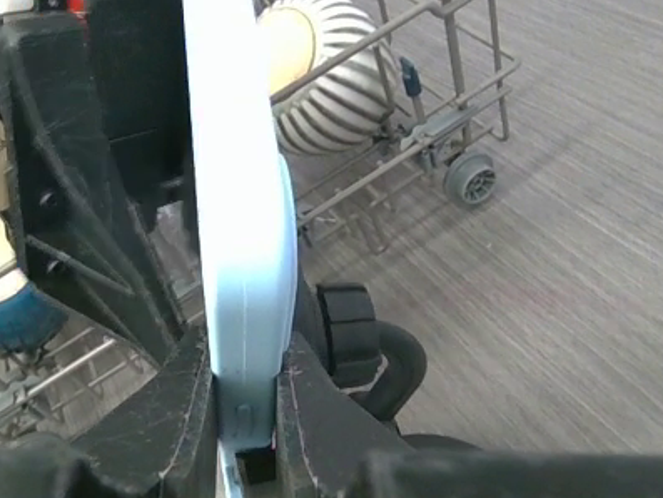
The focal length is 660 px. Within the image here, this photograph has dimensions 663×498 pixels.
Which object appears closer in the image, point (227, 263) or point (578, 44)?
point (227, 263)

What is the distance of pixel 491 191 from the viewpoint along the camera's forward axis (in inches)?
17.84

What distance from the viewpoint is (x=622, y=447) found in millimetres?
331

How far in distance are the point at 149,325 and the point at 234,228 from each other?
0.12 meters

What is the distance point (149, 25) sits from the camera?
0.21 metres

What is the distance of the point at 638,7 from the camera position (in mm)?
532

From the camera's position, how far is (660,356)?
35.5cm

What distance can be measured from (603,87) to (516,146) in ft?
0.26

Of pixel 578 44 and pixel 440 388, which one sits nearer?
pixel 440 388

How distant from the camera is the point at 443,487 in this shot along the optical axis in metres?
0.03

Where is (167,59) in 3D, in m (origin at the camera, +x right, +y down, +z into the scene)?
(-0.056, -0.065, 0.222)

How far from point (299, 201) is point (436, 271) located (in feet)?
0.40

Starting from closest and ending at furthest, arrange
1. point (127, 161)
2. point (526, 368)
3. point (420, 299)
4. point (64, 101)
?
point (64, 101) < point (127, 161) < point (526, 368) < point (420, 299)

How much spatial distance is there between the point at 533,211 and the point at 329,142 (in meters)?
0.14

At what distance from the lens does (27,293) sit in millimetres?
366

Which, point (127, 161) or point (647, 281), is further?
point (647, 281)

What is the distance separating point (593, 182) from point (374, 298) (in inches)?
6.21

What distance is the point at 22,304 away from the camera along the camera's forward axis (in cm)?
36.7

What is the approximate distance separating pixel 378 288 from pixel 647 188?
0.17 metres

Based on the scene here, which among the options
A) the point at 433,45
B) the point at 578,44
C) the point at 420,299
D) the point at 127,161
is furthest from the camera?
the point at 433,45

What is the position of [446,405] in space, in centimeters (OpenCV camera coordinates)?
(6.3, 8.6, 36.6)

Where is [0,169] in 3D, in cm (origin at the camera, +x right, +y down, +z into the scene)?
(-23.7, -5.7, 44.6)

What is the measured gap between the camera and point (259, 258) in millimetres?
89
